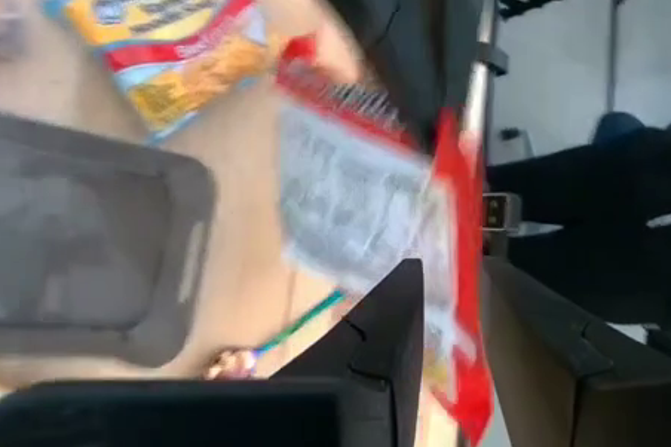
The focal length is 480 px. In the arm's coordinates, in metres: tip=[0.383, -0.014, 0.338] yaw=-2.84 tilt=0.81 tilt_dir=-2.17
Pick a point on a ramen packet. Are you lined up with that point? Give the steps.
Ramen packet: pixel (380, 201)
Spot straight below the gripper: (296, 264)
Gap right in the image: about 0.009 m
Gap up in the image: about 0.020 m
Image right, in the arm's axes = (cos(yaw), sin(yaw)) = (cos(-2.84), sin(-2.84)) = (-0.955, -0.297)
Image up, in the arm's axes = (-sin(yaw), cos(yaw)) = (0.297, -0.955)
Move = gap right * image right + gap up * image up = 0.009 * (-0.955, -0.297) + 0.020 * (0.297, -0.955) = (-0.003, -0.022) m
Goal = tip + move = (0.383, -0.014) + (-0.003, -0.022) = (0.380, -0.036) m
Distance to move = sqrt((-0.003)^2 + (-0.022)^2) = 0.022 m
Lined up (within 0.02 m)? 0.022 >= 0.02, so no
